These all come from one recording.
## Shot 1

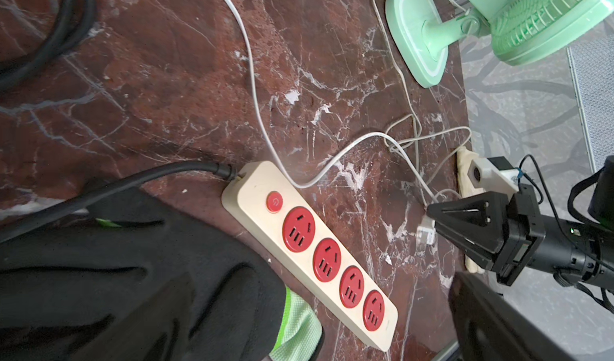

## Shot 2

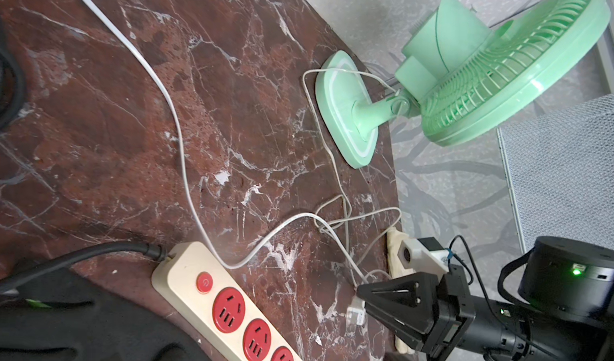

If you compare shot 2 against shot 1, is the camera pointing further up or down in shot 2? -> Up.
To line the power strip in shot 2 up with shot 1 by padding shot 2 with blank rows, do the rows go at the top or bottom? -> Bottom.
